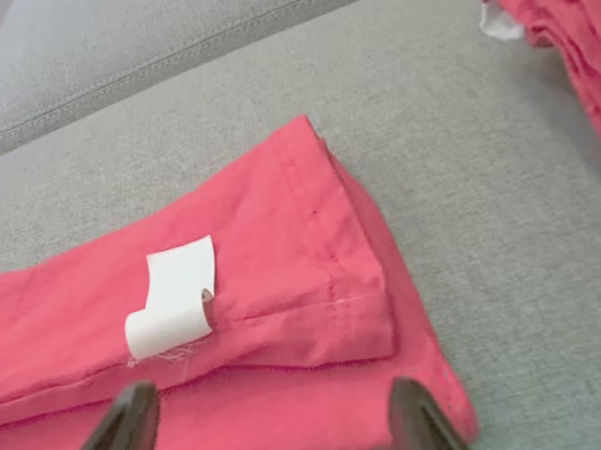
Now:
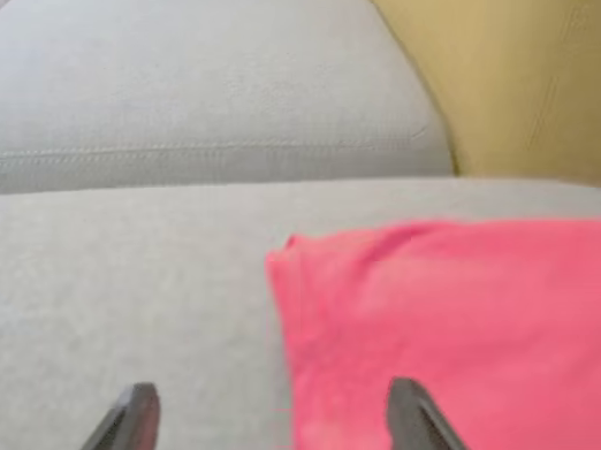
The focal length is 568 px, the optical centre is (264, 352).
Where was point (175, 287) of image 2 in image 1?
[255, 109]
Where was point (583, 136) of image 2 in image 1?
out of view
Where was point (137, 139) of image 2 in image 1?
[178, 39]
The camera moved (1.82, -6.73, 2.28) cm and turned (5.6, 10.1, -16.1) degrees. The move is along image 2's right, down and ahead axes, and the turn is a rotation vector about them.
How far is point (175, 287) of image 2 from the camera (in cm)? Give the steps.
Match in image 1: (255, 109)
Lens distortion: small
Without the rotation = (255, 109) rotated by (-5.6, -10.1, 16.1) degrees = (216, 163)
Disparity in y = 163 - 287 = -124 px
Pixels from centre = 163 - 352 = -189 px
Depth = (focal length * move down - pixels from centre * move ahead) / disparity = (568 * (-6.73) - (-189) * 2.28) / (-124) = (-3822.64 - (-430.92)) / (-124) = -3391.72 / (-124) = 27.4 cm
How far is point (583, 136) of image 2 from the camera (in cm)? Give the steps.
Match in image 1: out of view, so can't triangulate
Depth by eye ≈ 44.4 cm
